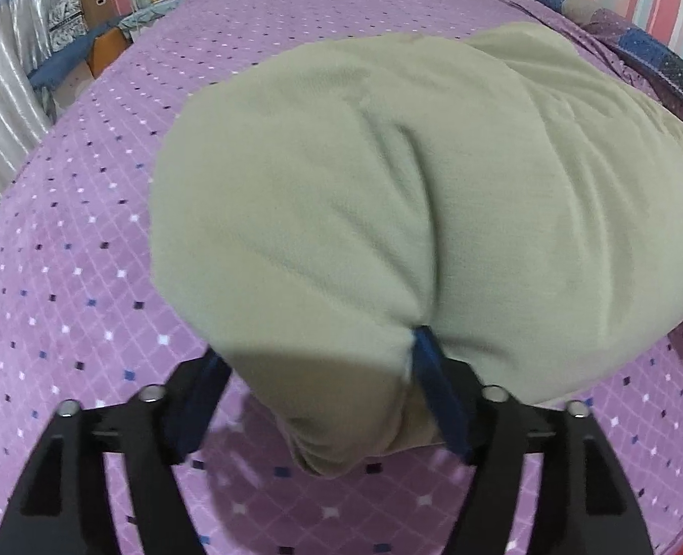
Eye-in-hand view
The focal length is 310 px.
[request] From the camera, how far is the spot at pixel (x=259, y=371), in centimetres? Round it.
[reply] Approx. 9 centimetres
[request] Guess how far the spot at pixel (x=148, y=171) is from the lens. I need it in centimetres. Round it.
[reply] Approx. 22 centimetres
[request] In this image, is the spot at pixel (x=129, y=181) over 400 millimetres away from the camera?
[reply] No
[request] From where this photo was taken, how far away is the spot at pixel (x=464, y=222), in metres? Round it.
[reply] Approx. 0.11 metres
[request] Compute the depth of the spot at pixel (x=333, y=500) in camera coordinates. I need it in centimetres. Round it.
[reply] Approx. 12 centimetres
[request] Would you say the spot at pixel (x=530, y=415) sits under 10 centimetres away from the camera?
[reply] Yes
